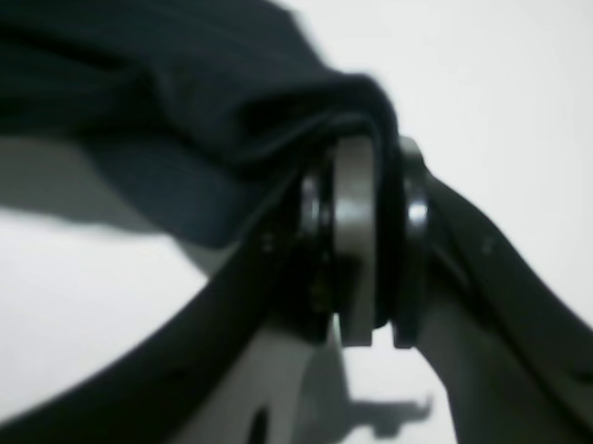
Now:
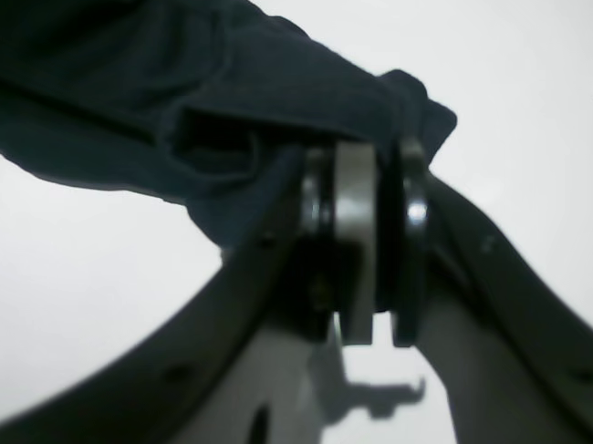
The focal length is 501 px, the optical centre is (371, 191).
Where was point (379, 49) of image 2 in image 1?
[425, 58]
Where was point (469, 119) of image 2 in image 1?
[515, 131]
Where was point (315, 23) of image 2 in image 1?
[361, 29]
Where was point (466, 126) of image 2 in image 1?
[512, 138]
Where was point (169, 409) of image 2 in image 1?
on the gripper
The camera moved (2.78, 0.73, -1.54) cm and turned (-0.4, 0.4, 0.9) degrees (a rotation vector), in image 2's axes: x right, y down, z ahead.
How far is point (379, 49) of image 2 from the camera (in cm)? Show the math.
In image 1: (425, 58)
Lens distortion: small
Without the rotation = (425, 58) rotated by (0.4, -0.4, -0.9) degrees = (419, 54)
Disparity in x = 419 - 379 = 40 px
Pixels from centre = 419 - 371 = 48 px
Depth = (focal length * move right - pixels from centre * move ahead) / disparity = (501 * 2.78 - 48 * (-1.54)) / 40 = (1392.78 - (-73.92)) / 40 = 1466.7 / 40 = 36.7 cm
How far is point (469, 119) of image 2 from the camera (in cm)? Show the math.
In image 1: (515, 131)
Lens distortion: small
Without the rotation = (515, 131) rotated by (0.4, -0.4, -0.9) degrees = (510, 125)
Disparity in x = 510 - 469 = 41 px
Pixels from centre = 510 - 371 = 139 px
Depth = (focal length * move right - pixels from centre * move ahead) / disparity = (501 * 2.78 - 139 * (-1.54)) / 41 = (1392.78 - (-214.06)) / 41 = 1606.84 / 41 = 39.2 cm
